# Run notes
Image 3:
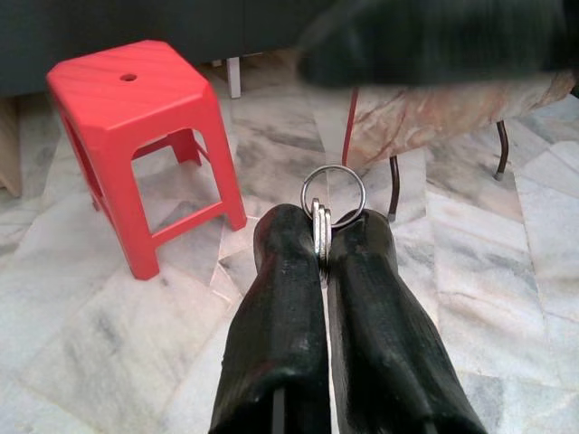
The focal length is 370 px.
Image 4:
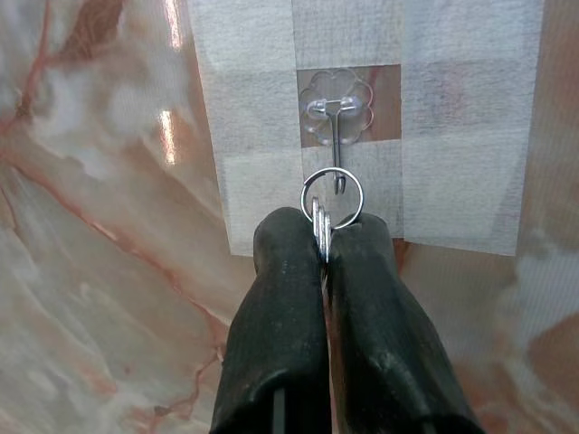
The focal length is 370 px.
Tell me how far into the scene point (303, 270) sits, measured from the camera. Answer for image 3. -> About 74 mm
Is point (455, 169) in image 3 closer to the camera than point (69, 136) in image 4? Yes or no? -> No
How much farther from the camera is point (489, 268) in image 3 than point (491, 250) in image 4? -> 946 mm
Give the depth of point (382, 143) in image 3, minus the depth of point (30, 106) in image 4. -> 759 mm
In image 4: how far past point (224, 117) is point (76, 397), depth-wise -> About 117 mm
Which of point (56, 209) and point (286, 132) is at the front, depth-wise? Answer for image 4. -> Point (286, 132)
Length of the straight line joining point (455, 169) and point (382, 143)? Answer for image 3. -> About 550 mm
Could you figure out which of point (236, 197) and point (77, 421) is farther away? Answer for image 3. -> Point (236, 197)
